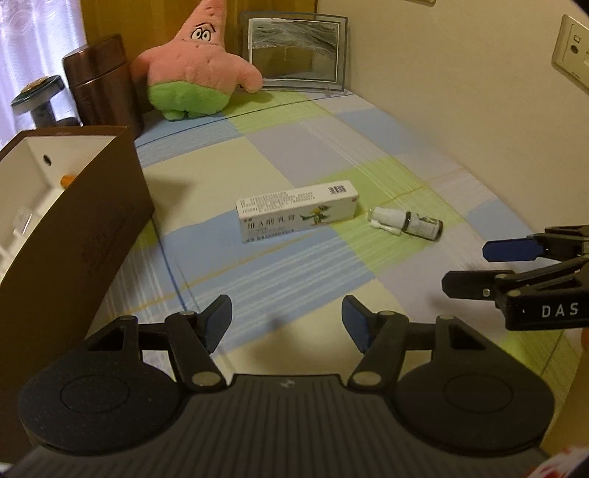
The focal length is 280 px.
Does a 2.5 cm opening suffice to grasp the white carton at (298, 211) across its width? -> No.
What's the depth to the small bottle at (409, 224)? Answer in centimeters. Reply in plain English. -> Seen from the camera, the small bottle at (409, 224) lies at a depth of 28.1 cm.
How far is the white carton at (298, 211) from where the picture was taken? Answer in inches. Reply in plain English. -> The white carton at (298, 211) lies at roughly 10.5 in from the camera.
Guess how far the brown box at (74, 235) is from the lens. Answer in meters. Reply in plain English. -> In this image, the depth of the brown box at (74, 235) is roughly 0.177 m.
